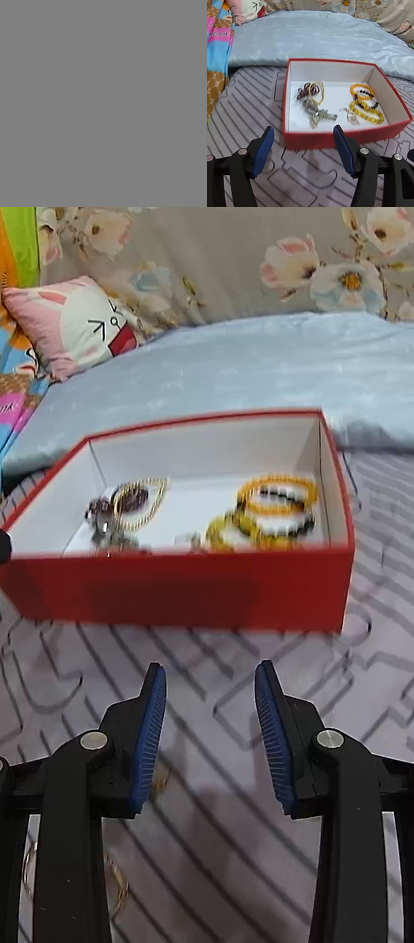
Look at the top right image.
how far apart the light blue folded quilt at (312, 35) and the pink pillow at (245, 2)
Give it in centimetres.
55.5 cm.
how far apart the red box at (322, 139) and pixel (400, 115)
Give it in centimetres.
17.5 cm.
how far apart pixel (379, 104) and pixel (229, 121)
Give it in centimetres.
34.3 cm.
